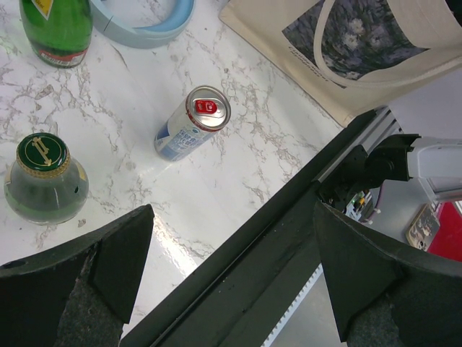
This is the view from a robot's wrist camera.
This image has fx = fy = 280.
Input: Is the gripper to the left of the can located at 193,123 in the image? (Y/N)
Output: N
